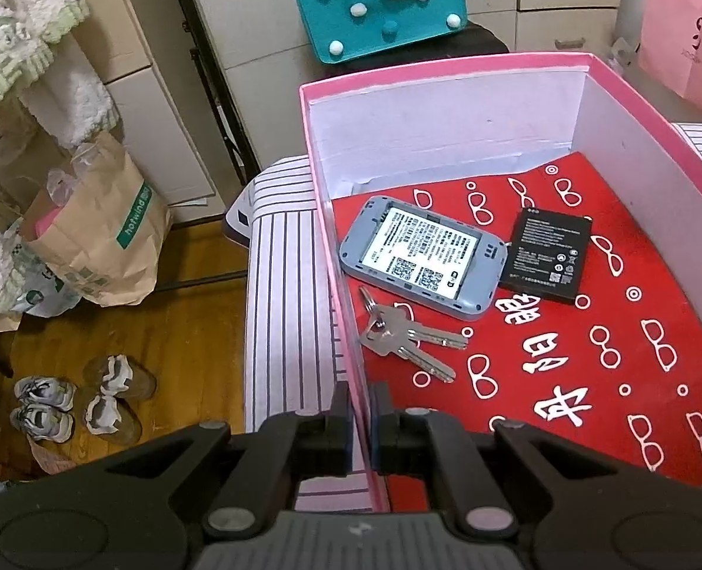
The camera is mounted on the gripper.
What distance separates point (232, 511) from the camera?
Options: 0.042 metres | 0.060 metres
0.060 metres

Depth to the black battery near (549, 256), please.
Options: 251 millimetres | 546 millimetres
251 millimetres

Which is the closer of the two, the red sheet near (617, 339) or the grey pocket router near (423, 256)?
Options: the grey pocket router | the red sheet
the red sheet

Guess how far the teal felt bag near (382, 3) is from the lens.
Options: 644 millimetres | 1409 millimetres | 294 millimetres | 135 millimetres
644 millimetres

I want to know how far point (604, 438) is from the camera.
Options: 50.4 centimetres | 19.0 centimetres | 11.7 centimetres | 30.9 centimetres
19.0 centimetres

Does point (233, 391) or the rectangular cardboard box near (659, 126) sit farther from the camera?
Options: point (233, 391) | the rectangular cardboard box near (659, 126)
point (233, 391)

